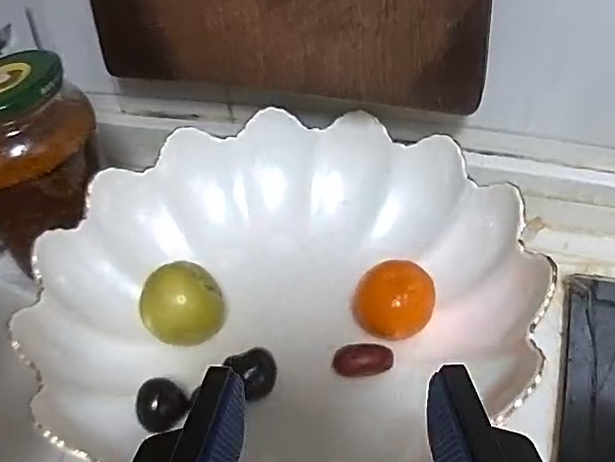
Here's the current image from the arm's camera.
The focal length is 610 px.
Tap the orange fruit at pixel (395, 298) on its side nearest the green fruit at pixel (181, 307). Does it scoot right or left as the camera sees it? Right.
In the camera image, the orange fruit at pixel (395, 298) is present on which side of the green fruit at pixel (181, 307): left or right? Right.
